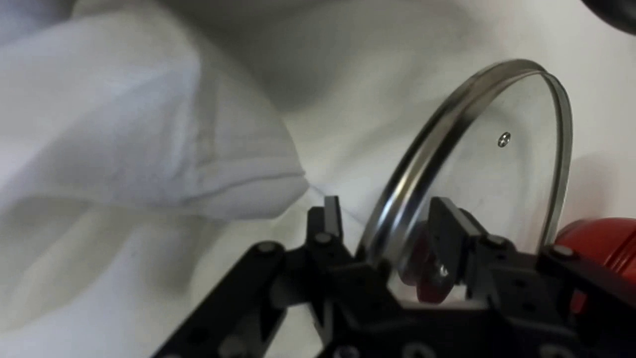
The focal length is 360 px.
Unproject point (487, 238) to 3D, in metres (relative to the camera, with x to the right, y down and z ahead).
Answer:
(0.060, 0.021, 0.129)

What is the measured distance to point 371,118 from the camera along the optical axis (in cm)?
20.4

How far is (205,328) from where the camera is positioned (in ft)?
0.279

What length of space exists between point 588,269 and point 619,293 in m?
0.011

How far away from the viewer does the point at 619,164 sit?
0.368 metres

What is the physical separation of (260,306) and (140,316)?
0.308 feet

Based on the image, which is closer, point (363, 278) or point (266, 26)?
point (363, 278)

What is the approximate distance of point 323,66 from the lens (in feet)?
0.592

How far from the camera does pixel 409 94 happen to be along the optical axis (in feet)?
0.694

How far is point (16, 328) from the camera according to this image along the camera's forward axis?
0.141 m

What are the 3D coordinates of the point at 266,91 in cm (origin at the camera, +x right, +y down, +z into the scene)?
(-2.4, -4.1, 17.0)

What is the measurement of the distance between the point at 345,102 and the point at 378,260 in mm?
93

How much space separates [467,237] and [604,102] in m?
0.279

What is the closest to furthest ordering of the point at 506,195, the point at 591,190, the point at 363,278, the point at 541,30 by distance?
the point at 363,278, the point at 541,30, the point at 506,195, the point at 591,190

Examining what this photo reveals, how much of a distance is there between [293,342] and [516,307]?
0.151 metres

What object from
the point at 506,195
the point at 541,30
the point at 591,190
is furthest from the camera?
the point at 591,190

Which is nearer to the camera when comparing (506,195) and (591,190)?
(506,195)

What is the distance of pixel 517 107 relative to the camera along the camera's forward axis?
0.248 meters

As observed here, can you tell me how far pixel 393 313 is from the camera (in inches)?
3.33

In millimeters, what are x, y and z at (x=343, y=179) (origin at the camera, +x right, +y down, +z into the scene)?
(14, 0, 207)

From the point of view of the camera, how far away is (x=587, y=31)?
27.2cm

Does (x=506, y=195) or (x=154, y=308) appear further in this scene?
(x=506, y=195)

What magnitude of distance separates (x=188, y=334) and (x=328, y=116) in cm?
13.2
